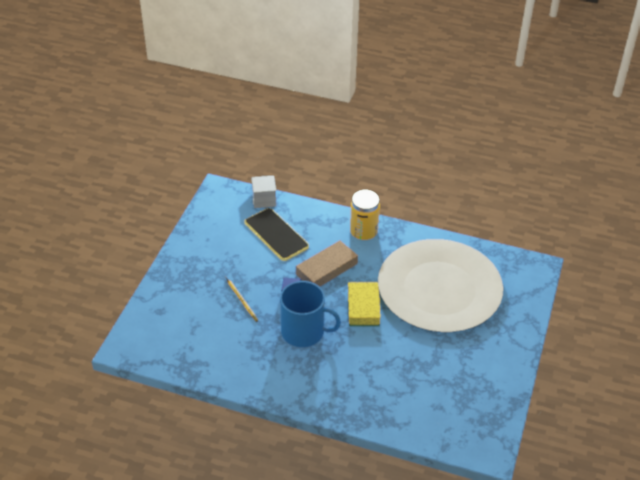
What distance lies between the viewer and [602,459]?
2.700 meters

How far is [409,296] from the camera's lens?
2.213 metres

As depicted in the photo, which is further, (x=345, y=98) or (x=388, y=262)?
(x=345, y=98)

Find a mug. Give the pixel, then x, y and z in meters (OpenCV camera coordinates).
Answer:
[304,324], at (-0.031, 0.168, 2.066)

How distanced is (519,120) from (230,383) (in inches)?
78.04

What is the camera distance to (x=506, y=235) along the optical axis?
3.274m

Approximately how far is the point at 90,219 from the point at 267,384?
144.3 cm

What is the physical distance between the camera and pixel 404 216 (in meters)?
3.330

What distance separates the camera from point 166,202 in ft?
11.032

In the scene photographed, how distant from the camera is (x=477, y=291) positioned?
222.4 cm

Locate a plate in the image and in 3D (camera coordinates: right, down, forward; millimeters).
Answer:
[440,285], at (259, 98, 2236)

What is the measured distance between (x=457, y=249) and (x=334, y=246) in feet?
0.896

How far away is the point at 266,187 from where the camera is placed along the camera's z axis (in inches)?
93.63

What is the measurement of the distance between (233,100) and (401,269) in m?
1.659

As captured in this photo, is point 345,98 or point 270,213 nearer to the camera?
point 270,213

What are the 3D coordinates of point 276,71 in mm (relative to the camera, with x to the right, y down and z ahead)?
(-157, -607, 3744)

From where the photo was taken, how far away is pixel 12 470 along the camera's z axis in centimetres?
265.7

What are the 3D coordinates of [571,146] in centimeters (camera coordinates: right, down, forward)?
(86.7, -32.2, 358.3)

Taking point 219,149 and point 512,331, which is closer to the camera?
point 512,331
